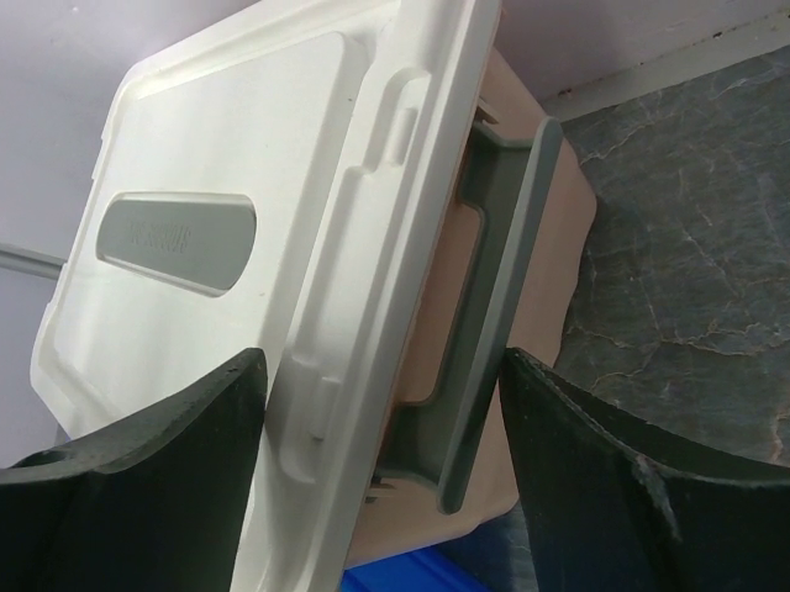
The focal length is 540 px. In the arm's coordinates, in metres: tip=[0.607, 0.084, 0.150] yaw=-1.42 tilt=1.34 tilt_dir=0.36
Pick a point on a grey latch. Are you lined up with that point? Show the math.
Grey latch: pixel (509, 169)
Going straight down, the gripper lands at: (383, 357)
Gap right in the picture ≈ 0.041 m
Gap up in the picture ≈ 0.047 m
Picture right, in the arm's axes = (cos(yaw), sin(yaw)) = (cos(-1.42), sin(-1.42)) = (0.150, -0.989)
Picture up, in the arm's axes = (-sin(yaw), cos(yaw)) = (0.989, 0.150)
Move = gap right · picture right + gap up · picture up = 0.041 · (0.150, -0.989) + 0.047 · (0.989, 0.150) = (0.053, -0.033) m
Goal = tip + move = (0.607, 0.084) + (0.053, -0.033) = (0.660, 0.051) m
Distance to move = √(0.053² + (-0.033)²) = 0.062 m
Lined up (within 0.02 m)? 0.062 ≥ 0.02, so no
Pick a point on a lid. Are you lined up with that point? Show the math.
Lid: pixel (288, 123)
Going straight down, the gripper lands at: (383, 357)
Gap right in the picture ≈ -0.022 m
Gap up in the picture ≈ 0.079 m
Picture right, in the arm's axes = (cos(yaw), sin(yaw)) = (cos(-1.42), sin(-1.42)) = (0.150, -0.989)
Picture up, in the arm's axes = (-sin(yaw), cos(yaw)) = (0.989, 0.150)
Move = gap right · picture right + gap up · picture up = -0.022 · (0.150, -0.989) + 0.079 · (0.989, 0.150) = (0.075, 0.034) m
Goal = tip + move = (0.607, 0.084) + (0.075, 0.034) = (0.682, 0.118) m
Distance to move = √(0.075² + 0.034²) = 0.082 m
Lined up (within 0.02 m)? 0.082 ≥ 0.02, so no
